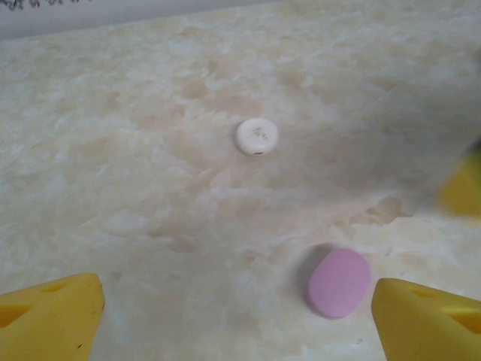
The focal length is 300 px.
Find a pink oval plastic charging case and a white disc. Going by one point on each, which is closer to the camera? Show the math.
Pink oval plastic charging case: pixel (340, 282), depth ~ 23.6 cm
White disc: pixel (256, 134), depth ~ 32.7 cm
Compare the depths: 23.6 < 32.7
Closer: pink oval plastic charging case
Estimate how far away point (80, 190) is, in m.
0.319
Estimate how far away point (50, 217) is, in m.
0.302
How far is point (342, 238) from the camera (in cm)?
28.1
